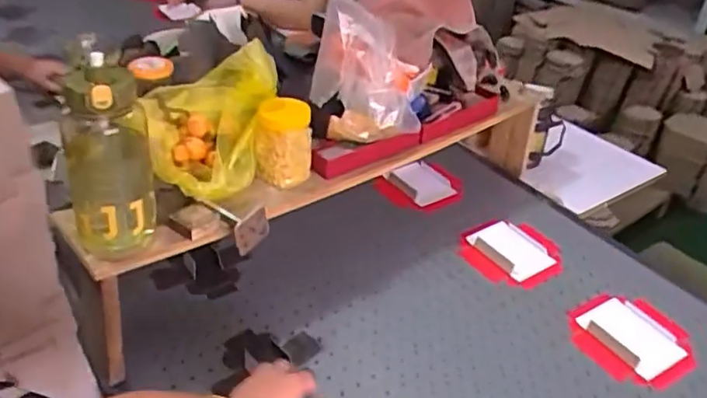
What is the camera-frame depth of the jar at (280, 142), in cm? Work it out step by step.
Edges: (283, 97), (283, 188)
Actual span parallel to the image plane ≈ 12.6 cm
Span in pixels = 188 - 97 = 91 px
Focal length ≈ 610 px
Depth = focal length · actual span / span in pixels = 610 · 12.6 / 91 = 84.5 cm
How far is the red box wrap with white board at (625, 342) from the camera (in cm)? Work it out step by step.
Edges: (587, 301), (679, 379)
Actual span parallel to the image plane ≈ 17.3 cm
Span in pixels = √((679 - 587)² + (379 - 301)²) = 121 px
Depth = focal length · actual span / span in pixels = 610 · 17.3 / 121 = 87.2 cm
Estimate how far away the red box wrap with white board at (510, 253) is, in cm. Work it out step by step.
Edges: (460, 242), (561, 265)
Actual span parallel to the image plane ≈ 17.5 cm
Span in pixels = √((561 - 460)² + (265 - 242)²) = 104 px
Depth = focal length · actual span / span in pixels = 610 · 17.5 / 104 = 102.6 cm
